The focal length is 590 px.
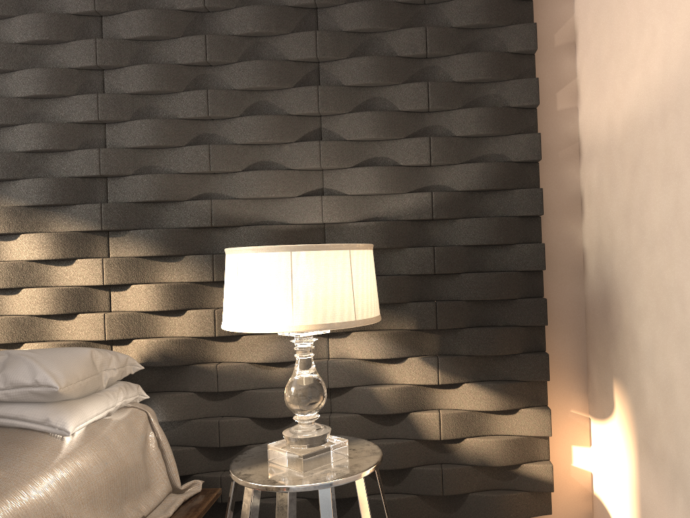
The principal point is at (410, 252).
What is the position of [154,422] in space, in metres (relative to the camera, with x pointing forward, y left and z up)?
(2.03, 0.88, -0.58)

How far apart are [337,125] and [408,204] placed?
39 cm

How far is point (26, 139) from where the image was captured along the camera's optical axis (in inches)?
84.9

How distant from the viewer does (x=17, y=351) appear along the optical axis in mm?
1819

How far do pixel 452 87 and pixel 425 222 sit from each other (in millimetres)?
502

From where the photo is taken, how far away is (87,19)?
219 centimetres

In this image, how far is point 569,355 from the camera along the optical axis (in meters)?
2.22

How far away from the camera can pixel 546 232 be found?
2228 mm

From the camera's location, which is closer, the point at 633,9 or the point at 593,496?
the point at 633,9

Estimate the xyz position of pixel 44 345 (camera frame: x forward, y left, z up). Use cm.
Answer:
(214, 132, -33)

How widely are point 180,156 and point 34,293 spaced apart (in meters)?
0.72

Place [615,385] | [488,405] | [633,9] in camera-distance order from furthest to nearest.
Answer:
1. [488,405]
2. [615,385]
3. [633,9]

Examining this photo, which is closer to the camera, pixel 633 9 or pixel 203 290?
pixel 633 9

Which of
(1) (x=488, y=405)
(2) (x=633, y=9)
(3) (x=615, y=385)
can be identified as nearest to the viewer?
(2) (x=633, y=9)

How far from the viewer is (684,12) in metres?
1.32

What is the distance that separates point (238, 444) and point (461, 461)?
0.81 m

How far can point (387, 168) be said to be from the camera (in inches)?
84.3

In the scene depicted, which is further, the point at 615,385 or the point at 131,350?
the point at 131,350

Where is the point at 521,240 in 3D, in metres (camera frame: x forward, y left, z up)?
(2.16, -0.40, 0.05)

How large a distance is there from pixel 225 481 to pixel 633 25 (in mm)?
1998

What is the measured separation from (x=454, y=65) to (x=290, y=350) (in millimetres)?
1195

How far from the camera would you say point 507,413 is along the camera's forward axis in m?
2.17

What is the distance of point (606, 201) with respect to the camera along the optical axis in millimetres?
1922
